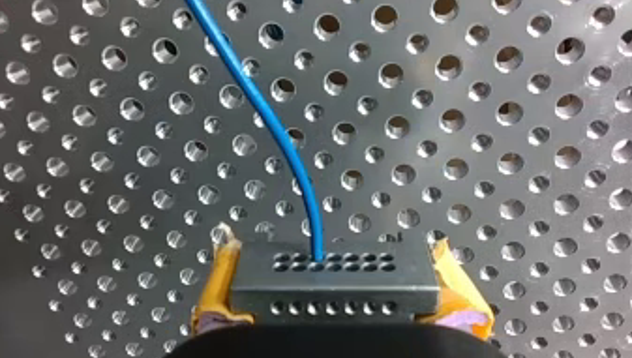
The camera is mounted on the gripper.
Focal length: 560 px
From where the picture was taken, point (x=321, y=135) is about 22 cm away.
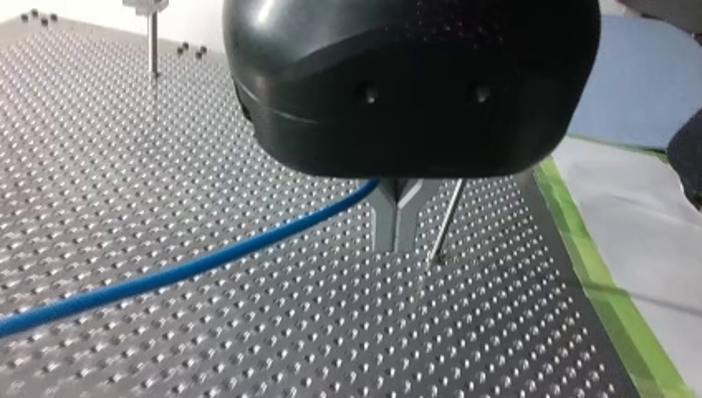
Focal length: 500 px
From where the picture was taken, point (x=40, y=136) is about 52 cm away.
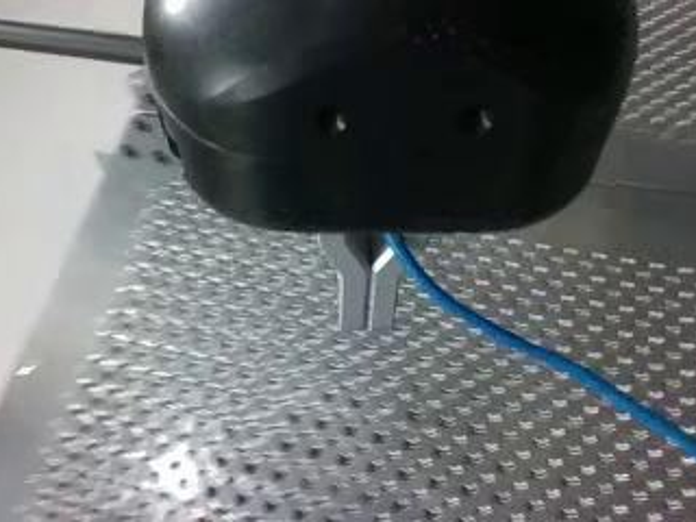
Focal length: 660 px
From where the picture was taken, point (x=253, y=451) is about 44 cm away.
